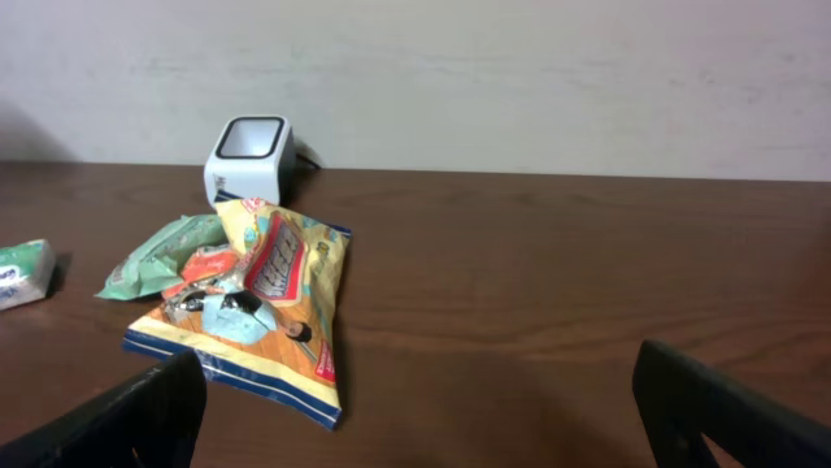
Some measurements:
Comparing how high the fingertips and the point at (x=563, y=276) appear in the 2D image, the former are lower.
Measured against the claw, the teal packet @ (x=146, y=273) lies left.
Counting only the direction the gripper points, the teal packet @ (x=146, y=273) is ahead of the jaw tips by 9.0 inches.
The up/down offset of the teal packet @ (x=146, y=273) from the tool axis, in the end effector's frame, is 4.1 inches down.
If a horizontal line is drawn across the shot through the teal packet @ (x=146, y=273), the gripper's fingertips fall below it.
